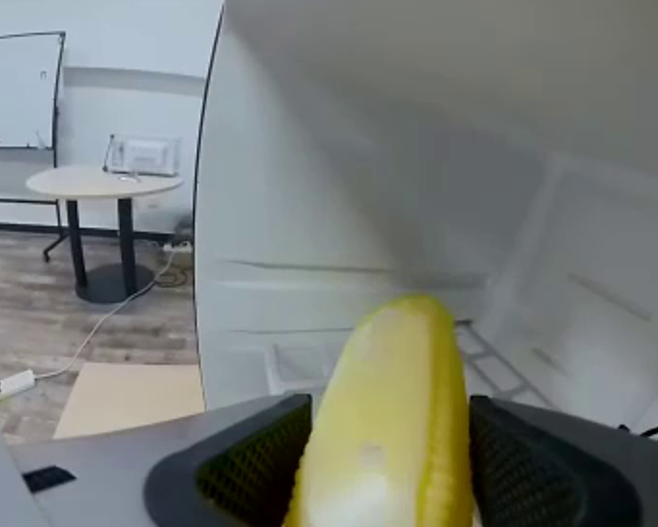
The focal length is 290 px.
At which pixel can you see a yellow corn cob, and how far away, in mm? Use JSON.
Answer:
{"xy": [379, 510], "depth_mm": 61}

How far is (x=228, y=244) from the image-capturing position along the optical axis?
5.33 inches

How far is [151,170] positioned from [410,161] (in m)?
2.120

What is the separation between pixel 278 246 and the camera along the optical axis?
0.461 feet

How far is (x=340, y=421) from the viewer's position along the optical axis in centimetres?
7.8

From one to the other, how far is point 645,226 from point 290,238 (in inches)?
7.42

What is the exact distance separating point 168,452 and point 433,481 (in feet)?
0.213

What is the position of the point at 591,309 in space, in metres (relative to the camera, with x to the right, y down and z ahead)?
(0.153, 0.030, 0.129)

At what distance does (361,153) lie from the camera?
0.127 m

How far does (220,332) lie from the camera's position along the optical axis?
0.509 feet

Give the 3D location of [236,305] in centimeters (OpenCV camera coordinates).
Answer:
(-4.8, 2.2, 15.0)

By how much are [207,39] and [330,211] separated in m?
2.731

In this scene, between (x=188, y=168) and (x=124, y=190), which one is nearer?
(x=124, y=190)

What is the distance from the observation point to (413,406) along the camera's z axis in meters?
0.076

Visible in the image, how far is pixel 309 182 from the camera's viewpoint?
0.129m

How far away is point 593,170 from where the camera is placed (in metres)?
0.121

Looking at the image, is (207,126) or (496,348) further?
(496,348)

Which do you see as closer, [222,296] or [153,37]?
[222,296]
